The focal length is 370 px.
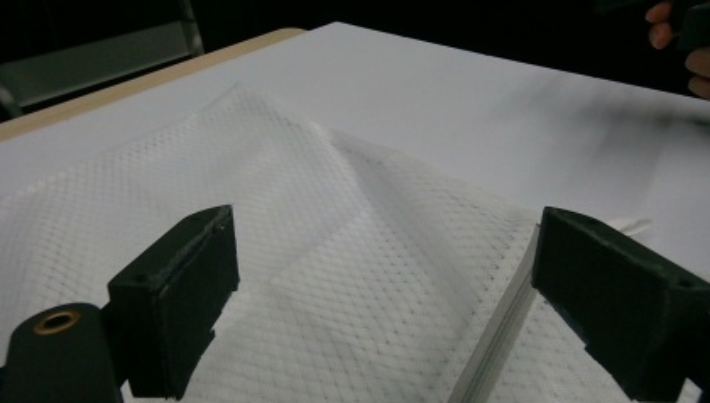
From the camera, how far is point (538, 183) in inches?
10.69

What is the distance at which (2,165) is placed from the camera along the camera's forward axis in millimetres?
294

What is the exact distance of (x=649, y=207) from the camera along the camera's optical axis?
0.252m

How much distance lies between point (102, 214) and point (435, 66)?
0.369 meters

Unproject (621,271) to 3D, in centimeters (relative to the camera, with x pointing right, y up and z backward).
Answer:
(5.2, -1.4, -7.2)

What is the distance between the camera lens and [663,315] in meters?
0.064

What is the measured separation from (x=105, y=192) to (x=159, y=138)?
0.072 m

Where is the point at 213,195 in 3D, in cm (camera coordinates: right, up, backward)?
(-10.1, 0.4, -26.2)

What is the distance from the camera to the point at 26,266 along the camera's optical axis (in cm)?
21.7

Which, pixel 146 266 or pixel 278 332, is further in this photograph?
pixel 278 332

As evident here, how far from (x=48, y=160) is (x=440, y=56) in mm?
422

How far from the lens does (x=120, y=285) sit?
0.062 m

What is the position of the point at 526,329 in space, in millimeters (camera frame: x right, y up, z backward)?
(87, -65, -185)

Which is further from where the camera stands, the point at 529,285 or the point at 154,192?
the point at 154,192

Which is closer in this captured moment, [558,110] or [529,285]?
[529,285]

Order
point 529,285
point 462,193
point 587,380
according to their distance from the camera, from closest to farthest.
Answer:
point 587,380, point 529,285, point 462,193

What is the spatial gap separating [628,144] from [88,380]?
0.379 m

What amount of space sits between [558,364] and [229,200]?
8.58 inches

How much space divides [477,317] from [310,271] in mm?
94

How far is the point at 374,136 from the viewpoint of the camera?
32.1 cm

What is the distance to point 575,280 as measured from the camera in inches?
3.28

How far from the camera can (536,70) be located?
429 mm

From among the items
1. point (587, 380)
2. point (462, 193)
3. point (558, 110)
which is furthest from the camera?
point (558, 110)
